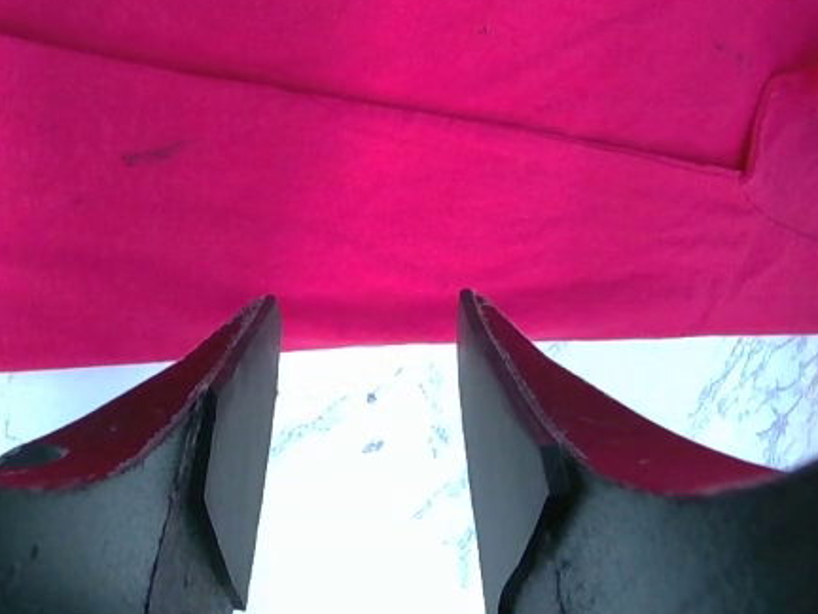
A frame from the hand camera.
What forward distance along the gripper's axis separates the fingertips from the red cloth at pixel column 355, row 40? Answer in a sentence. Ignoring sideways offset, the red cloth at pixel column 355, row 40 is ahead of the fingertips along the gripper's axis by 13.4 cm.
